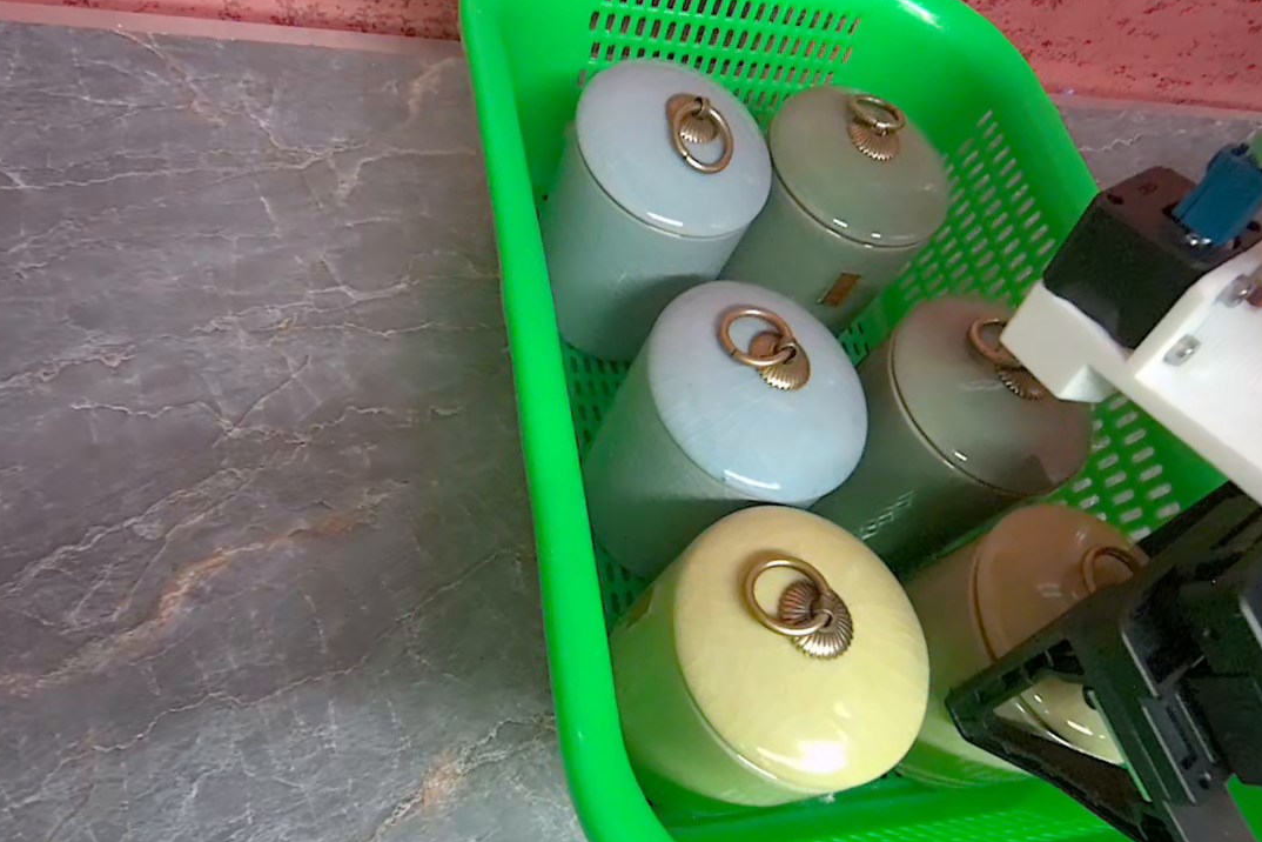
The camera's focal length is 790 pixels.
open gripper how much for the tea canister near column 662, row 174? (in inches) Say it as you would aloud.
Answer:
Three inches.
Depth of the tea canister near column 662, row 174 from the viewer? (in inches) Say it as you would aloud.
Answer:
Eleven inches.
